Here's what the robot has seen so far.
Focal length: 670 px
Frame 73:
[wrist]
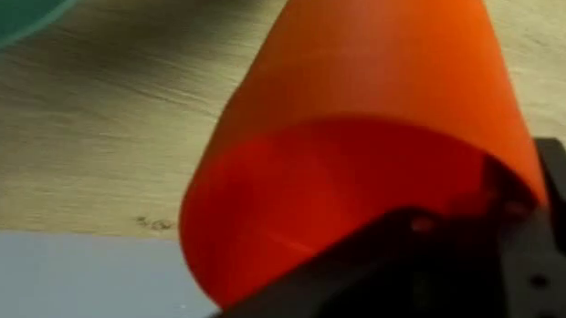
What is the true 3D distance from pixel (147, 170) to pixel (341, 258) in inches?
12.2 inches

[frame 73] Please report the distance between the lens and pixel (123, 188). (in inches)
16.3 inches

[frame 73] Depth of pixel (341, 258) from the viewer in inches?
4.4 inches

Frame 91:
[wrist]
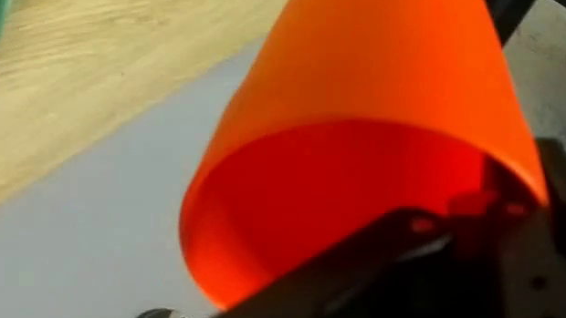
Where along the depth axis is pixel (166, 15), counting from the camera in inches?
17.1 inches

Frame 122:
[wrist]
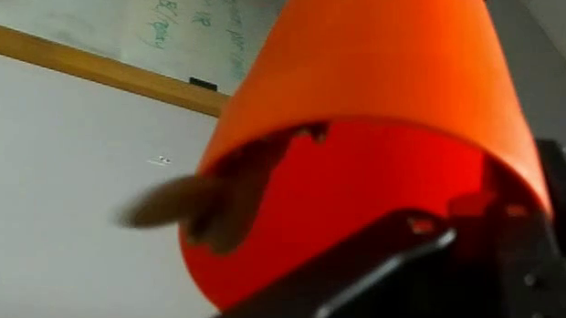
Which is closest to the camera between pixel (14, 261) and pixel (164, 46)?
pixel (14, 261)

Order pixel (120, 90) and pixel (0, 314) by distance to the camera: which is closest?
pixel (0, 314)

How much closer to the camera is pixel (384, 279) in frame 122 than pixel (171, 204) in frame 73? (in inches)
12.8 inches

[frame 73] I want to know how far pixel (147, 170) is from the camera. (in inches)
16.0 inches

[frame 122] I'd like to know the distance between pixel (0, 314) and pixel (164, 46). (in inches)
25.0 inches

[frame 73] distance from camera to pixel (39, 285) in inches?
17.1 inches

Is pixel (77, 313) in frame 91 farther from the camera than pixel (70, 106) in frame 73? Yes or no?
yes

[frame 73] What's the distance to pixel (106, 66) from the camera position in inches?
13.8 inches

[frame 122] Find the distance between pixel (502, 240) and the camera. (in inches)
4.4 inches

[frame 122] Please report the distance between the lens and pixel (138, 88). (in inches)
46.8 inches

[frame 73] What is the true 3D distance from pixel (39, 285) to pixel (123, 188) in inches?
3.2 inches

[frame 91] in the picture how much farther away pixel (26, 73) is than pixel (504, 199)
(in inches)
8.4 inches

